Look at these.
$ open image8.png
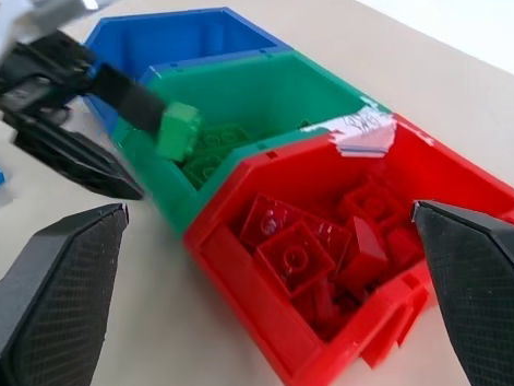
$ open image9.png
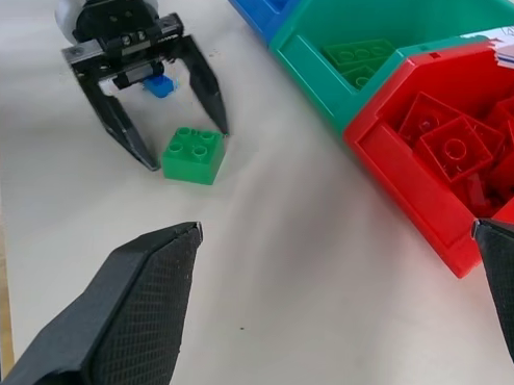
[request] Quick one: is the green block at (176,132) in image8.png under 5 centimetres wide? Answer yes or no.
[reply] yes
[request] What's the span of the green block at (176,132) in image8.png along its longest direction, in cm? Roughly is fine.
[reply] 4
